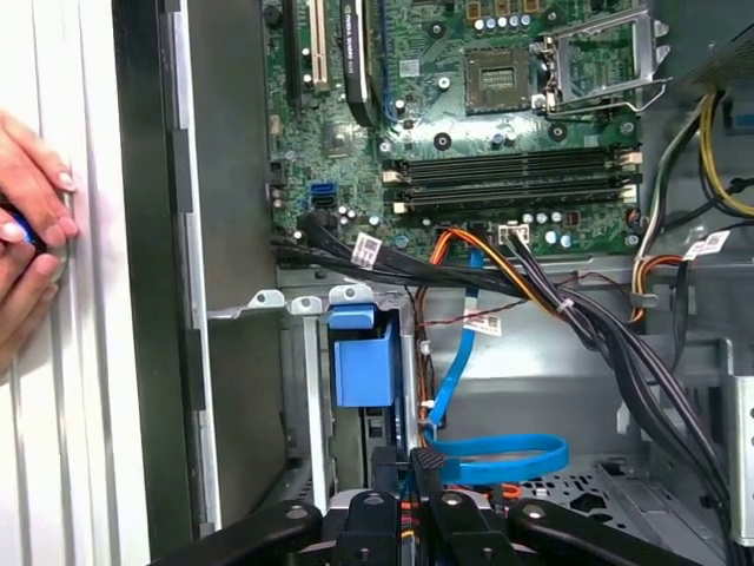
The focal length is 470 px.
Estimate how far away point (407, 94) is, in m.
0.317
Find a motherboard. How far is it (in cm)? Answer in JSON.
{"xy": [420, 123], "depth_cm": 31.7}
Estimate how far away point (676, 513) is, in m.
0.260
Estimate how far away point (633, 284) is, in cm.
29.1
